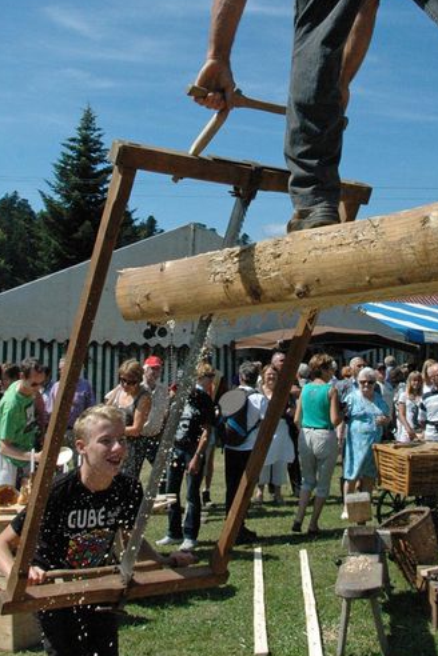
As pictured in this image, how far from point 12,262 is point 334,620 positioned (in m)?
72.3

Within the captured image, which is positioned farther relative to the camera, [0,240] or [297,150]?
[0,240]

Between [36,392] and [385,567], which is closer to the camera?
[385,567]

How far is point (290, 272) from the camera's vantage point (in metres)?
2.58

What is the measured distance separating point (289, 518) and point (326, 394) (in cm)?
189

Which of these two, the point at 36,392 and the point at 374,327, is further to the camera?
the point at 374,327

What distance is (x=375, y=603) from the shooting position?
6.12 m

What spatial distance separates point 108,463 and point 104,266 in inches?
42.2

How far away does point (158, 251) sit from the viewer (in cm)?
2188

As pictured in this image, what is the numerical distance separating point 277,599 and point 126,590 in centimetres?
442

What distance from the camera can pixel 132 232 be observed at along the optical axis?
197 feet

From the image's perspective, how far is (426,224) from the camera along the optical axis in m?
2.08

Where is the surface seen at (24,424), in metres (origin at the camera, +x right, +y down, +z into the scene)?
(-1.91, 0.95, 8.72)

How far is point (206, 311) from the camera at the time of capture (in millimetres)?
3085

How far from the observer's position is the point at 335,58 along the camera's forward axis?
263cm

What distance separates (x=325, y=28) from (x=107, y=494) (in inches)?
90.2

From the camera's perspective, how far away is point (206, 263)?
301 cm

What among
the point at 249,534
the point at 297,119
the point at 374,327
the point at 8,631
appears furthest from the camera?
the point at 374,327

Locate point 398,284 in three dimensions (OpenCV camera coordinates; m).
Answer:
(0.47, -0.11, 2.27)

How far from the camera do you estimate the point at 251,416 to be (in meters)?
9.84

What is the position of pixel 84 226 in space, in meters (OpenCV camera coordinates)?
(-6.89, -5.26, 45.15)

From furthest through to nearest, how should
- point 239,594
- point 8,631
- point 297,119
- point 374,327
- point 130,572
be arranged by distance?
1. point 374,327
2. point 239,594
3. point 8,631
4. point 130,572
5. point 297,119
